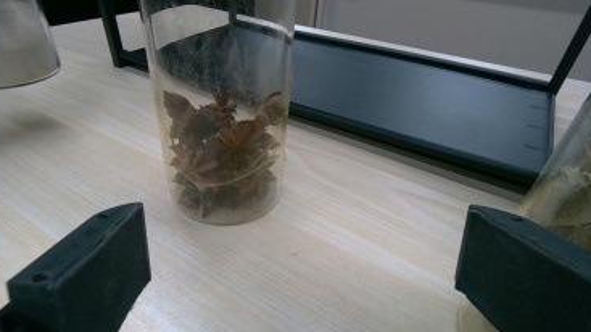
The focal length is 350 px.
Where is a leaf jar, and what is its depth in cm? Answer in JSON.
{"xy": [218, 42], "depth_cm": 13.4}
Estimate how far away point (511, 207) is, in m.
0.206
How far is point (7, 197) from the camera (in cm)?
19.5
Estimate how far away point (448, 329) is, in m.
0.142
